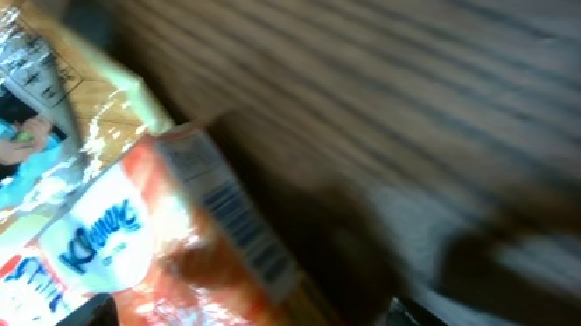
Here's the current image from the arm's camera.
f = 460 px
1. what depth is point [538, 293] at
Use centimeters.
9.3 centimeters
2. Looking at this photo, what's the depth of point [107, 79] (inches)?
5.0 inches
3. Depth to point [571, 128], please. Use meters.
0.082 meters
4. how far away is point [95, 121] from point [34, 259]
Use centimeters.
4.5 centimeters
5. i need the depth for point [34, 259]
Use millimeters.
129 millimeters
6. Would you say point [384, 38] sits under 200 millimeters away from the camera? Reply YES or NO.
YES
